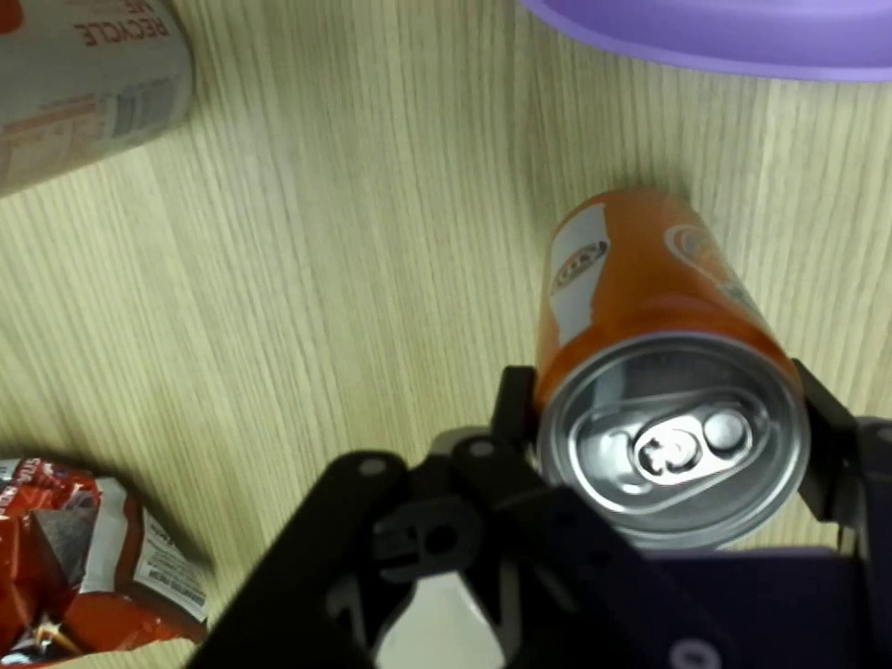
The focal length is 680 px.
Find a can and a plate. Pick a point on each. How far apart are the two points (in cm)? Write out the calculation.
Can: pixel (670, 398), depth ≈ 13.9 cm
Plate: pixel (827, 40), depth ≈ 20.4 cm
Offset in the image plane ≈ 11.8 cm
Depth offset = 20.4 - 13.9 = 6.5 cm
Distance = sqrt(offset in the image plane^2 + depth offset^2) = sqrt(11.8^2 + 6.5^2) = 13.5 cm
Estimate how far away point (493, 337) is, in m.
0.28
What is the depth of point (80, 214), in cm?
26.8
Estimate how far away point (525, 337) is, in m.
0.28
